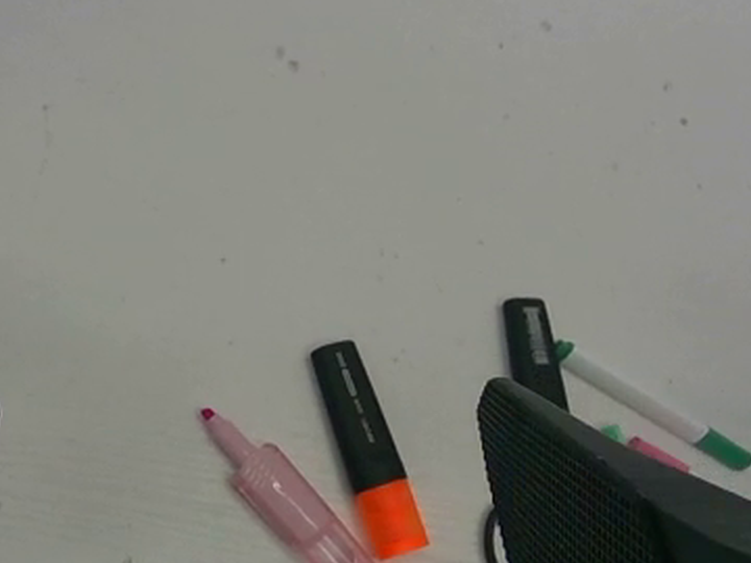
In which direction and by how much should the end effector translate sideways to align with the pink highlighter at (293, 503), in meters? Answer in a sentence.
Centering the tool tip on the pink highlighter at (293, 503) calls for a sideways translation of 0.019 m right.
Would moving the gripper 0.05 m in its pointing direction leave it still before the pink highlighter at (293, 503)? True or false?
true
